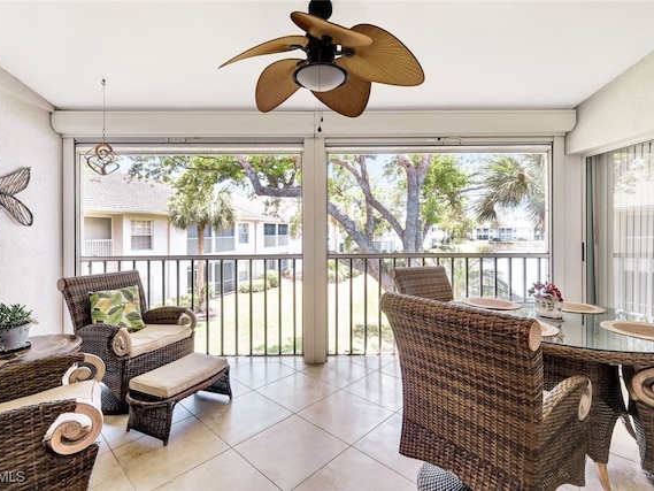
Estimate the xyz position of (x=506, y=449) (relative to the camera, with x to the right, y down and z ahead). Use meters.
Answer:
(0.57, 0.65, 0.97)

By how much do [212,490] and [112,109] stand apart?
10.1 feet

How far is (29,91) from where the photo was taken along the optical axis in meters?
2.28

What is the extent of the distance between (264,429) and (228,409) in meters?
0.36

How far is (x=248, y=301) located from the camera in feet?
10.4

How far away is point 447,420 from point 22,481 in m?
1.34

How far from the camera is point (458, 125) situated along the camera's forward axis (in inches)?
109

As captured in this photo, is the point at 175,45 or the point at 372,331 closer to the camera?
the point at 175,45

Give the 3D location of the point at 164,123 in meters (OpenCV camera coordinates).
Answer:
(-1.50, -1.13, 2.64)

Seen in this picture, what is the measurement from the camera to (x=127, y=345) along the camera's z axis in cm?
183

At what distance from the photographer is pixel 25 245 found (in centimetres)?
229

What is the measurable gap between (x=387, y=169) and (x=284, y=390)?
2.29 meters

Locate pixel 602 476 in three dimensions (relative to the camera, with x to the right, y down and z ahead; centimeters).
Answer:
(128, 108, 143)

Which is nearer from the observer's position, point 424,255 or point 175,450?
point 175,450

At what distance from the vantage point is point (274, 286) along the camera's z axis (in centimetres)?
317

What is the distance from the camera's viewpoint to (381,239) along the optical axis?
308 centimetres

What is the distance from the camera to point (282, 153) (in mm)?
2844

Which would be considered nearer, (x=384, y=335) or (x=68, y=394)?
(x=68, y=394)

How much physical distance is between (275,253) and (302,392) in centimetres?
132

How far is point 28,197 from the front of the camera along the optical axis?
7.57ft

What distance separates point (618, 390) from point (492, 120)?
225 centimetres

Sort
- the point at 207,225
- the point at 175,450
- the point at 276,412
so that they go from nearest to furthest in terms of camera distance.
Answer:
the point at 175,450 < the point at 276,412 < the point at 207,225

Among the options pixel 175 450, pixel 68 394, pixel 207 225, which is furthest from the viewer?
pixel 207 225
